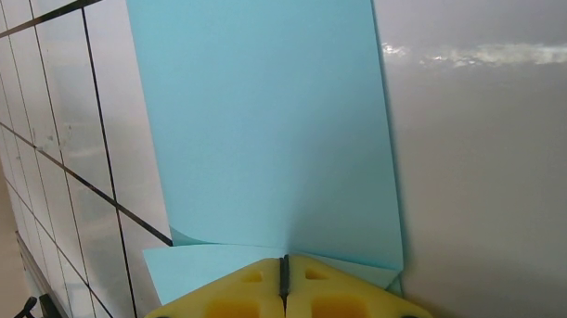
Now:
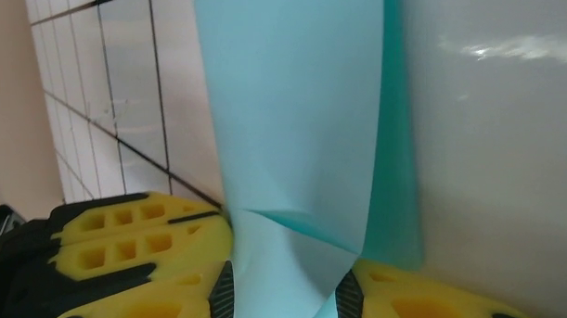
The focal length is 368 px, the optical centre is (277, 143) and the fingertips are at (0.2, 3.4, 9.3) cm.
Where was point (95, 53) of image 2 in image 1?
[35, 75]
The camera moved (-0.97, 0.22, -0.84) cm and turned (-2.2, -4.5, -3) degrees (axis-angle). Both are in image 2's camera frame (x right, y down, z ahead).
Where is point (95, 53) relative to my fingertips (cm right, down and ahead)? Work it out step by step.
Same point in image 1: (35, 75)
Lens distortion: small
With the camera's turn undone = (35, 75) rotated by (2.2, 4.5, 3) degrees = (77, 52)
Parallax in x = 77 - 95 = -18 px
Pixels from centre = 77 - 277 = -200 px
Depth = (focal length * move right - pixels from centre * move ahead) / parallax = (368 * (-0.97) - (-200) * (-0.84)) / (-18) = (-356.96 - 168) / (-18) = -524.96 / (-18) = 29.2 cm
Right of the camera ≈ -14.6 cm
Down from the camera ≈ -7.2 cm
From the fingertips = (right, down, depth) - fingertips = (-14.6, -7.2, 29.2) - (0.2, 3.4, 9.3) = (-14.8, -10.6, 19.9) cm
Is that point where the fingertips would close? no
